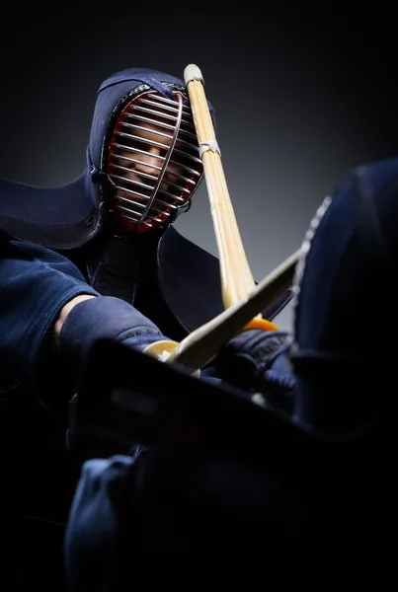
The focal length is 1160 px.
<question>Width of the second fighter's helmet at (145, 148) please.</question>
<answer>0.6 ft</answer>
